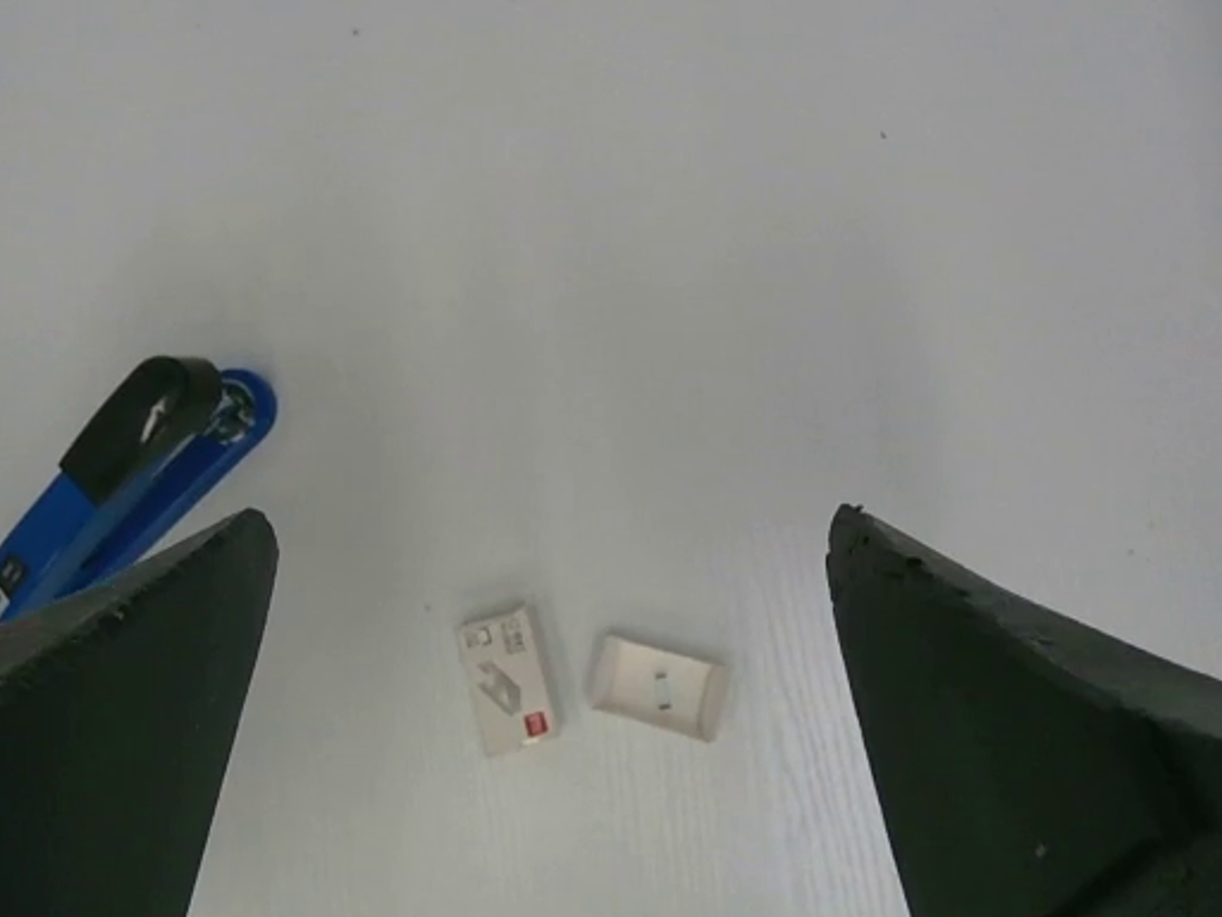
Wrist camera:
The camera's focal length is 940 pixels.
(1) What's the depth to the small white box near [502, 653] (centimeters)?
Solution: Roughly 37.9 centimeters from the viewpoint.
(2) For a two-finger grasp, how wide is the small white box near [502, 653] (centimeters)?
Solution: Approximately 3.1 centimeters.
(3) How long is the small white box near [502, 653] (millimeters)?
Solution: 52 millimeters or so.
